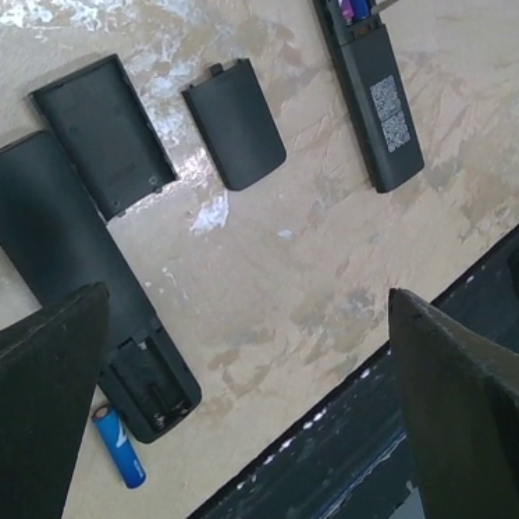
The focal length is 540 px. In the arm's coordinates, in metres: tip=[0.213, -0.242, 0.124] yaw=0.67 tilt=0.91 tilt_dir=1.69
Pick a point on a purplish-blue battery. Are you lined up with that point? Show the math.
Purplish-blue battery: at (107, 423)
Going straight down, the gripper lands at: (121, 245)
Error right in the image ≈ -0.007 m
Error up in the image ≈ -0.081 m
Image right, in the arm's axes = (cos(yaw), sin(yaw)) = (cos(0.67), sin(0.67)) = (0.784, 0.621)
Image up, in the arm's axes = (-sin(yaw), cos(yaw)) = (-0.621, 0.784)
Move = error right · image right + error up · image up = -0.007 · (0.784, 0.621) + (-0.081) · (-0.621, 0.784) = (0.045, -0.068) m
Target = tip + move = (0.213, -0.242) + (0.045, -0.068) = (0.258, -0.310) m
Length of the move = √(0.045² + (-0.068)²) = 0.082 m
Lined up (within 0.02 m)? 0.082 ≥ 0.02, so no
